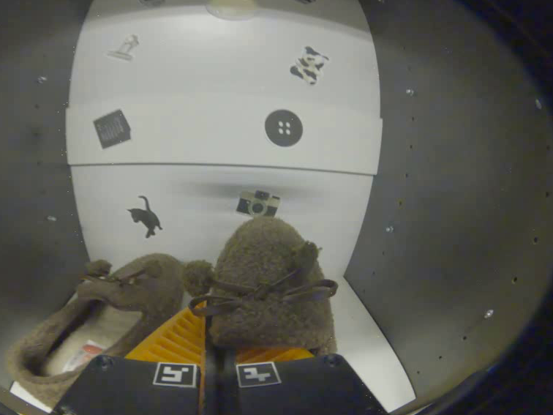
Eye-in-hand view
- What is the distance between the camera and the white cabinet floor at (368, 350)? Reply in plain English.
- 18.9 cm or so.
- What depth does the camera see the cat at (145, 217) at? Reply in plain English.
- That's 22.1 cm.
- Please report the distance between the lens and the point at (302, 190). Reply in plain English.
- Somewhere near 24.9 cm.
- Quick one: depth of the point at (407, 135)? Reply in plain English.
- It's 21.1 cm away.
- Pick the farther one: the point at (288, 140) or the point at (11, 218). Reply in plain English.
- I think the point at (288, 140).
